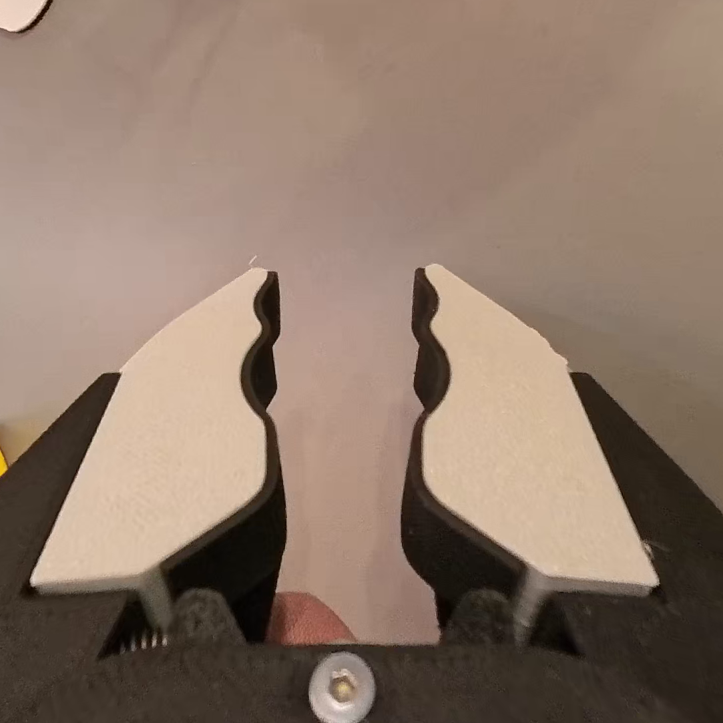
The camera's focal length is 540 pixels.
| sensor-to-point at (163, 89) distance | 10 inches. |
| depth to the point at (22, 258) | 11 inches. |
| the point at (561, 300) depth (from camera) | 6 inches. |
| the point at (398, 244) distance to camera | 7 inches. |
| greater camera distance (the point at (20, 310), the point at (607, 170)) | The point at (20, 310). |
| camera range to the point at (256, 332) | 4 inches. |
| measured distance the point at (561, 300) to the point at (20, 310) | 11 inches. |
